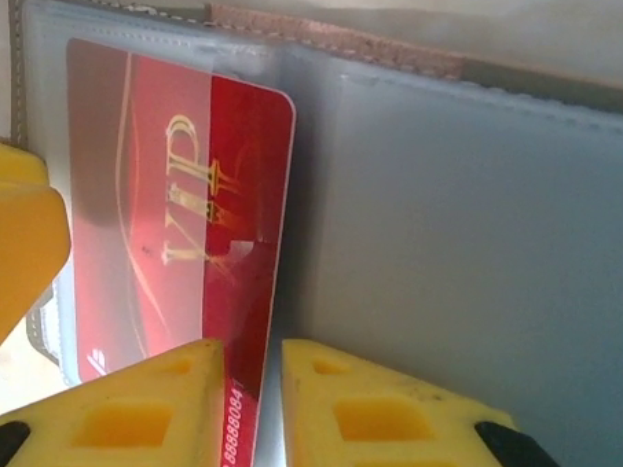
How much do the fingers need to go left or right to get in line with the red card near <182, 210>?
left 13 millimeters

